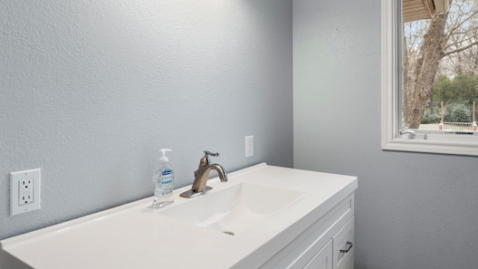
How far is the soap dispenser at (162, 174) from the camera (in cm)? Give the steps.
Edge pixels: (166, 148), (162, 207)
True span ~ 21.1 cm
Span in the image = sqrt((166 - 162)**2 + (207 - 148)**2) = 59 px
Focal length ~ 300 px
Depth = focal length * true span / span in the image = 300 * 21.1 / 59 = 107.3 cm
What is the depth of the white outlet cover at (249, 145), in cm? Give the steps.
Edge pixels: (249, 135), (249, 157)
True span ~ 12.1 cm
Span in the image = 157 - 135 = 22 px
Depth = focal length * true span / span in the image = 300 * 12.1 / 22 = 165.0 cm
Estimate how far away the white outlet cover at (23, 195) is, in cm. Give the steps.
Edge pixels: (25, 170), (25, 213)
True span ~ 11.6 cm
Span in the image = 213 - 170 = 43 px
Depth = focal length * true span / span in the image = 300 * 11.6 / 43 = 80.9 cm
